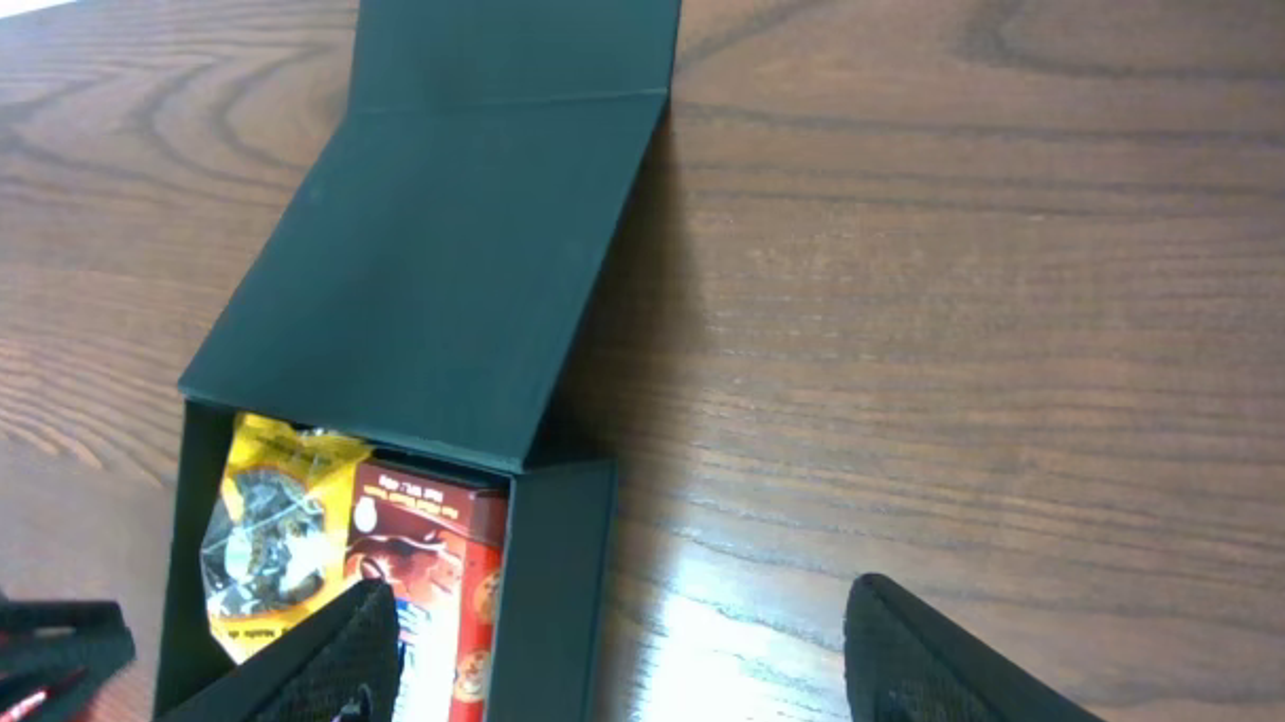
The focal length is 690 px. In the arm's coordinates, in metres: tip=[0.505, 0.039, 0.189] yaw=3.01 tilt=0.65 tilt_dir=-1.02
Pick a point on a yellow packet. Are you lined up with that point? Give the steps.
Yellow packet: at (272, 551)
Where the gripper would land if it went straight down: (828, 493)
Error right in the picture ~ -0.215 m
Error up in the picture ~ -0.027 m
Picture right, in the arm's axes = (cos(yaw), sin(yaw)) = (cos(3.01), sin(3.01)) = (-0.991, 0.131)
Picture up, in the arm's axes = (-sin(yaw), cos(yaw)) = (-0.131, -0.991)
Move = error right * picture right + error up * picture up = -0.215 * (-0.991, 0.131) + (-0.027) * (-0.131, -0.991) = (0.217, -0.001) m
Goal = tip + move = (0.505, 0.039) + (0.217, -0.001) = (0.722, 0.038) m
Distance to move = sqrt(0.217**2 + (-0.001)**2) = 0.217 m
Lined up (within 0.02 m)? 0.217 >= 0.02, so no
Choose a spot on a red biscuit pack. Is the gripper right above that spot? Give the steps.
Red biscuit pack: at (428, 521)
Where the gripper would land if it went straight down: (828, 493)
Error right in the picture ~ -0.132 m
Error up in the picture ~ -0.009 m
Picture right, in the arm's axes = (cos(yaw), sin(yaw)) = (cos(3.01), sin(3.01)) = (-0.991, 0.131)
Picture up, in the arm's axes = (-sin(yaw), cos(yaw)) = (-0.131, -0.991)
Move = error right * picture right + error up * picture up = -0.132 * (-0.991, 0.131) + (-0.009) * (-0.131, -0.991) = (0.132, -0.008) m
Goal = tip + move = (0.505, 0.039) + (0.132, -0.008) = (0.637, 0.031) m
Distance to move = sqrt(0.132**2 + (-0.008)**2) = 0.132 m
Lined up (within 0.02 m)? 0.132 >= 0.02, so no
